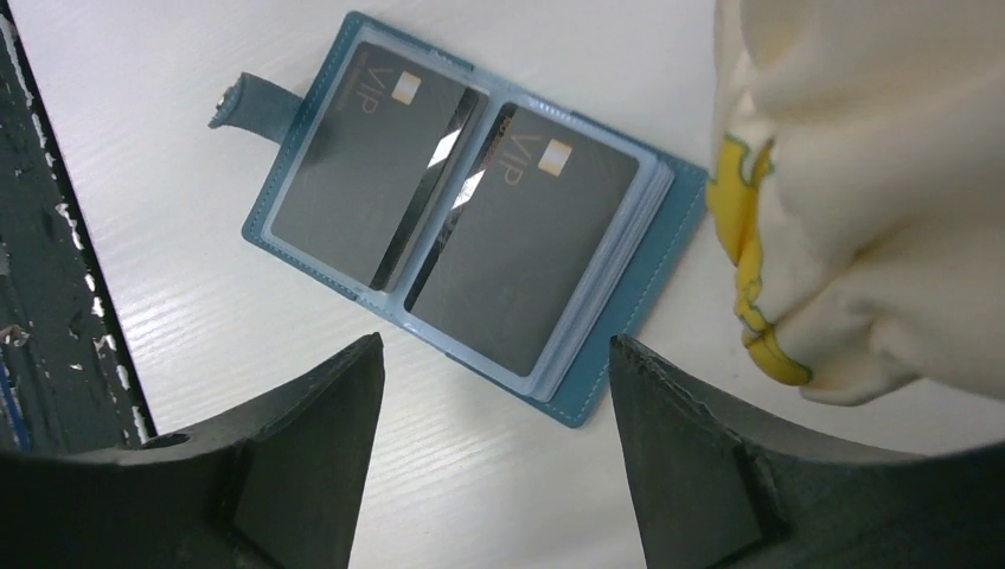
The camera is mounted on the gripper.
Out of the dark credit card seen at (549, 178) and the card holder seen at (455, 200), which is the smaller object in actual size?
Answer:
the dark credit card
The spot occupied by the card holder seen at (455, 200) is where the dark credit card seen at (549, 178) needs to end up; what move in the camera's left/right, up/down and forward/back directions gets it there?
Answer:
0.034 m to the left, then 0.007 m down, then 0.007 m forward
